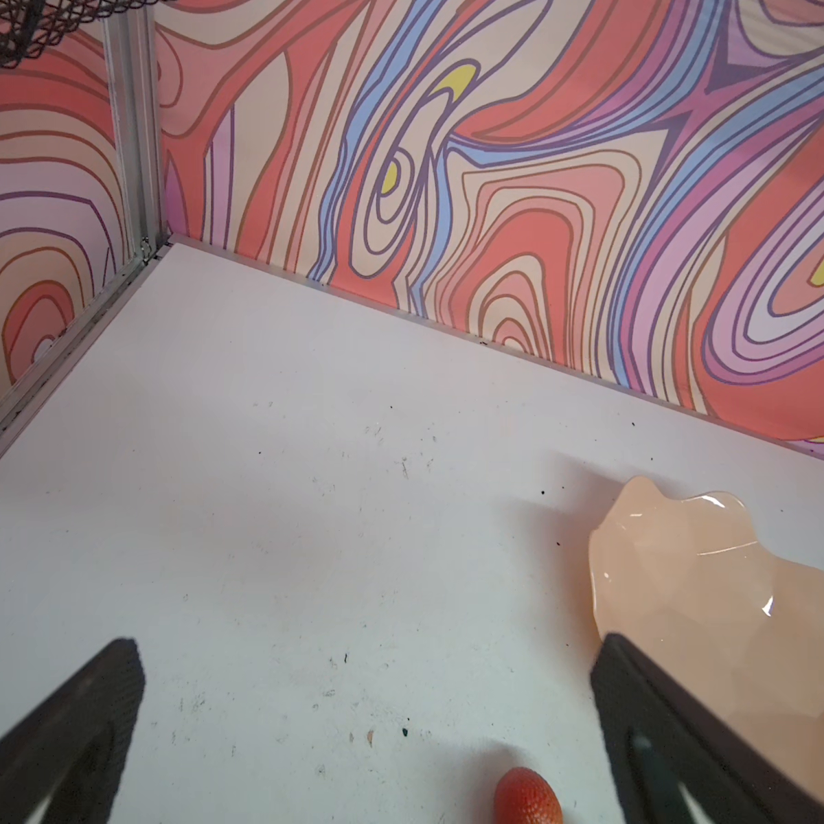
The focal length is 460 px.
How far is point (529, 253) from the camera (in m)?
0.540
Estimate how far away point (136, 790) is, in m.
0.251
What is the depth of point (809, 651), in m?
0.379
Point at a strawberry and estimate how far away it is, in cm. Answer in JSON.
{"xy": [524, 796], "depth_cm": 26.9}
